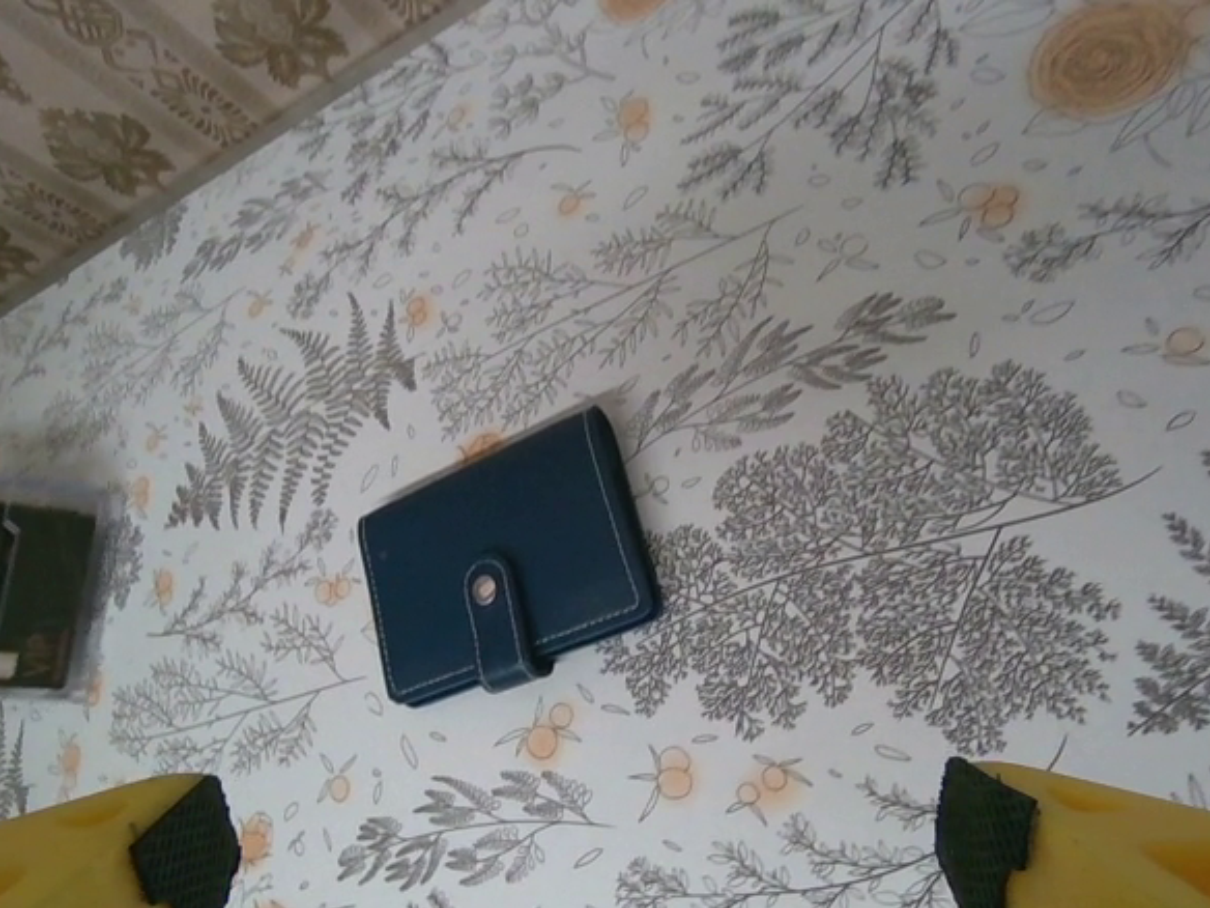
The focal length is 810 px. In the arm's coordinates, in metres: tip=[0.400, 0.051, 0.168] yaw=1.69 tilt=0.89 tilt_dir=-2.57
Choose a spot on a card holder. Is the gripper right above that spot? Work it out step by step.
Card holder: pixel (510, 562)
Going straight down, the gripper lands at: (852, 785)
Offset right in the picture ≈ -0.099 m
Offset up in the picture ≈ 0.073 m
Picture right, in the arm's axes = (cos(yaw), sin(yaw)) = (cos(1.69), sin(1.69)) = (-0.119, 0.993)
Picture up, in the arm's axes = (-sin(yaw), cos(yaw)) = (-0.993, -0.119)
Move = offset right × picture right + offset up × picture up = -0.099 × (-0.119, 0.993) + 0.073 × (-0.993, -0.119) = (-0.061, -0.107) m
New position = tip + move = (0.400, 0.051) + (-0.061, -0.107) = (0.339, -0.056) m
Length of the move = √((-0.061)² + (-0.107)²) = 0.123 m
Lined up (within 0.02 m)? 0.123 ≥ 0.02, so no
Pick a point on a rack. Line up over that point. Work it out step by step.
Rack: pixel (1, 591)
Going straight down, the gripper lands at: (852, 785)
Offset right in the picture ≈ -0.366 m
Offset up in the picture ≈ 0.090 m
Picture right, in the arm's axes = (cos(yaw), sin(yaw)) = (cos(1.69), sin(1.69)) = (-0.119, 0.993)
Picture up, in the arm's axes = (-sin(yaw), cos(yaw)) = (-0.993, -0.119)
Move = offset right × picture right + offset up × picture up = -0.366 × (-0.119, 0.993) + 0.090 × (-0.993, -0.119) = (-0.046, -0.374) m
New position = tip + move = (0.400, 0.051) + (-0.046, -0.374) = (0.354, -0.323) m
Length of the move = √((-0.046)² + (-0.374)²) = 0.377 m
Lined up already (within 0.02 m)? 0.377 ≥ 0.02, so no
